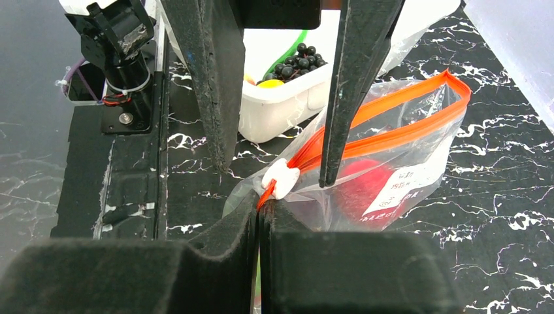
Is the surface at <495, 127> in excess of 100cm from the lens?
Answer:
No.
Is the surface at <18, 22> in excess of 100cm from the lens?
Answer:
No.
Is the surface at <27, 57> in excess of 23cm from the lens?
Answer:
Yes.
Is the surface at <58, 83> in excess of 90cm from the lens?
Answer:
No.
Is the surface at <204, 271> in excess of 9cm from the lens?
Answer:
No.
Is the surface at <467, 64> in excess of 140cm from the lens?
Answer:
No.
